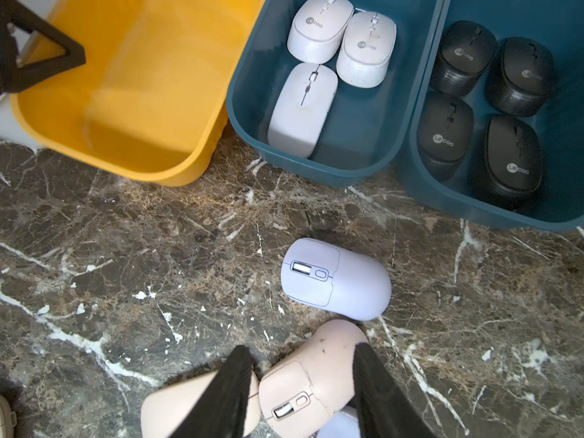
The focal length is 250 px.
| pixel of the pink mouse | x=312, y=378 |
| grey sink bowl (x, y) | no grey sink bowl in view |
